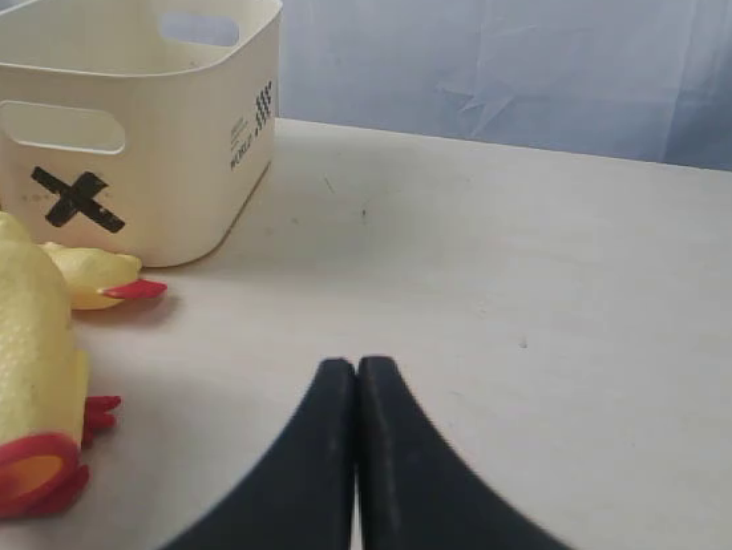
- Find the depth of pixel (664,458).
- Close to 348 mm.
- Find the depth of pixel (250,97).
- Close to 477 mm.
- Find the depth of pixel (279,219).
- Close to 519 mm.
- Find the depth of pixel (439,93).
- Close to 782 mm.
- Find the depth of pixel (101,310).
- Close to 417 mm.
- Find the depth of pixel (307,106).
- Close to 824 mm.
